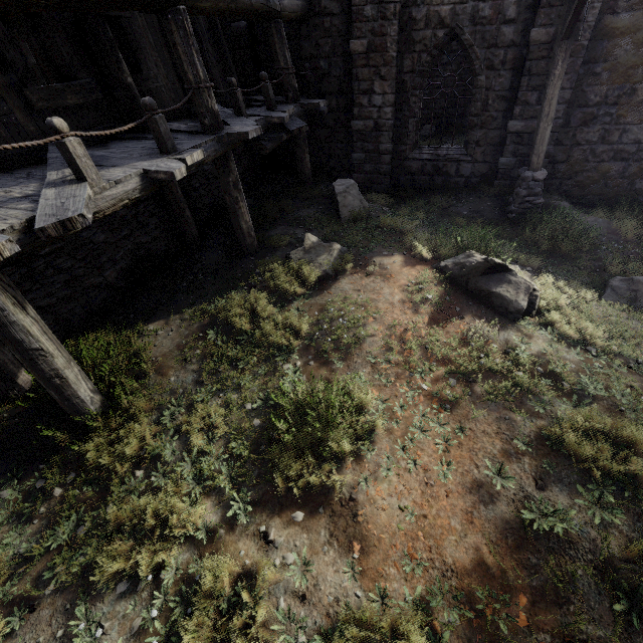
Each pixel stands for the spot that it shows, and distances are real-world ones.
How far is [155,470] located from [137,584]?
1.16 meters

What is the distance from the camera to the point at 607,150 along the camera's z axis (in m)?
9.34

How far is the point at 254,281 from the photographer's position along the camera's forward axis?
6.95 meters

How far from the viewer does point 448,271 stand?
6152 mm

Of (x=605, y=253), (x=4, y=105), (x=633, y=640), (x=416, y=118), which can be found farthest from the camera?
(x=416, y=118)

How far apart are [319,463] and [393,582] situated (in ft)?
4.46

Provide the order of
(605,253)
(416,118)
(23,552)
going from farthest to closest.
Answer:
(416,118) → (605,253) → (23,552)

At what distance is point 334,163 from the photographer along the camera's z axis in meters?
11.9

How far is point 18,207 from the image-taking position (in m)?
3.77

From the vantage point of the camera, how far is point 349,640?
284cm

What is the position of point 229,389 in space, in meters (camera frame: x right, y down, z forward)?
(-1.44, 1.06, 5.05)

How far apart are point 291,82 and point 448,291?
24.8ft

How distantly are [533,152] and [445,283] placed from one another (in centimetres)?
538

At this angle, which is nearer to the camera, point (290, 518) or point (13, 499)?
point (290, 518)

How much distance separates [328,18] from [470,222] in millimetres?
7311

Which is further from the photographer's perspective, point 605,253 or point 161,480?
point 605,253

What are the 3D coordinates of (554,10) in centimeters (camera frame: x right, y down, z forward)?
(565, -756, 781)

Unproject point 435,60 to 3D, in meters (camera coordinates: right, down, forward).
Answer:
(3.35, -7.67, 9.45)

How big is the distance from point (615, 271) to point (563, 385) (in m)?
4.78

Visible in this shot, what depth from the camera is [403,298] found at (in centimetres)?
588

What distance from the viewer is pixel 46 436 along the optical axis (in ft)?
14.8

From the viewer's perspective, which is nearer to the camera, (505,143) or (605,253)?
(605,253)

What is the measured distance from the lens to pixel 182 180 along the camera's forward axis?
8.55m
